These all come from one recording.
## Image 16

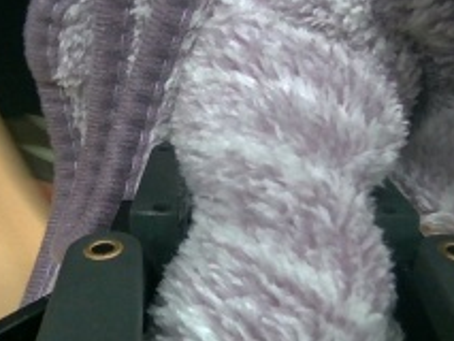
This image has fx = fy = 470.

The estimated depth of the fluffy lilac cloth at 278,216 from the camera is 0.071 m.
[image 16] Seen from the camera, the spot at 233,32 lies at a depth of 0.085 m.
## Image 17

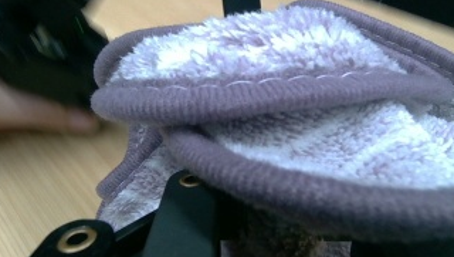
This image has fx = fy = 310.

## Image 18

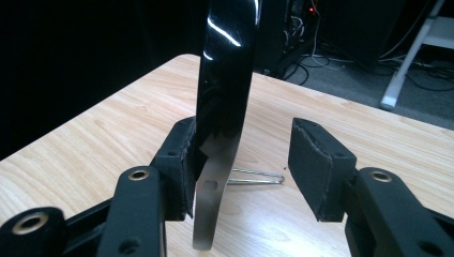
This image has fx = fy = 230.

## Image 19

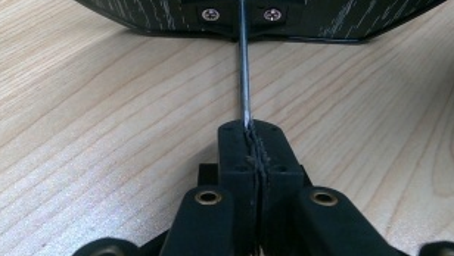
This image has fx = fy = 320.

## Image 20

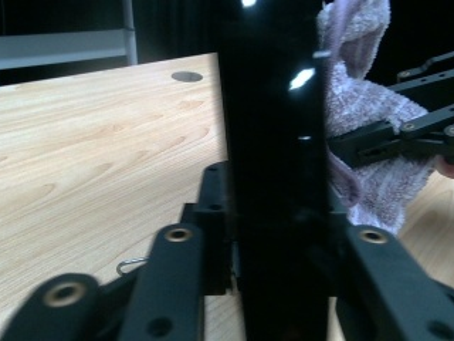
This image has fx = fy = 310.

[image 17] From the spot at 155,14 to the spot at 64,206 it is 0.296 m.
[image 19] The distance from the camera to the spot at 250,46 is 0.144 m.
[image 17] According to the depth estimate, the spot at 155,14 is 0.422 m from the camera.
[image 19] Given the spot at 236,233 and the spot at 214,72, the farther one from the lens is the spot at 214,72.
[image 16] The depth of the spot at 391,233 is 0.076 m.
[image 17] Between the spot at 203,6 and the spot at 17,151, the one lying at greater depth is the spot at 203,6.
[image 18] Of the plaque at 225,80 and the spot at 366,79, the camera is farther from the spot at 366,79.
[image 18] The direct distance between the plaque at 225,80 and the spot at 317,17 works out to 1.761 m.
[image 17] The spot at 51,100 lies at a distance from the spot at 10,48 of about 0.039 m.
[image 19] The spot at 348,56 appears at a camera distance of 0.141 m.
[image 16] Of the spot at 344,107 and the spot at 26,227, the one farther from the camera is the spot at 26,227.
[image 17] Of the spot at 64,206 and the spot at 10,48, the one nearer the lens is the spot at 10,48.
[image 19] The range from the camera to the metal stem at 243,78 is 0.122 m.
